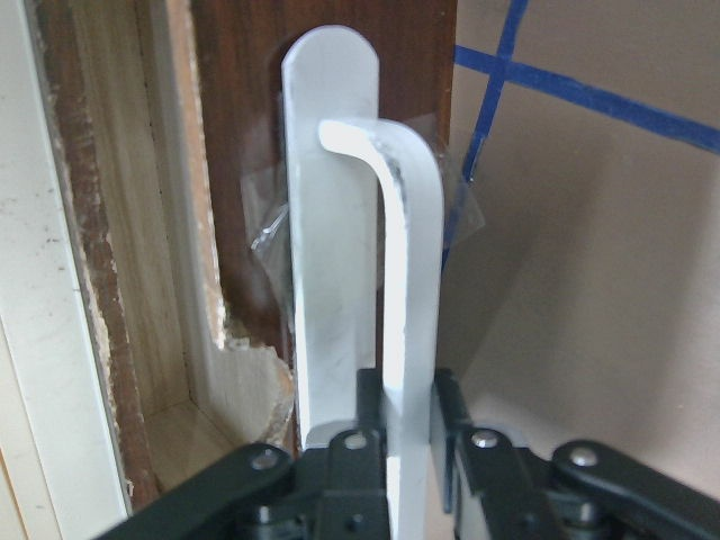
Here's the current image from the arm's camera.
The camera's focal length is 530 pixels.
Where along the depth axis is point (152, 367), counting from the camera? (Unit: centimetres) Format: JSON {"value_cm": 37.7}
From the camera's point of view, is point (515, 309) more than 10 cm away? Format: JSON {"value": true}
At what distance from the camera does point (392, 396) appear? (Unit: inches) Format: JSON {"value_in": 5.3}
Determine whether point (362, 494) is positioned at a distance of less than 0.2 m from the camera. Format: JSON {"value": true}
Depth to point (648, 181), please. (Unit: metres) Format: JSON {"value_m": 0.235}
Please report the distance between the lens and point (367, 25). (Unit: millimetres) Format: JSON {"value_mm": 132}
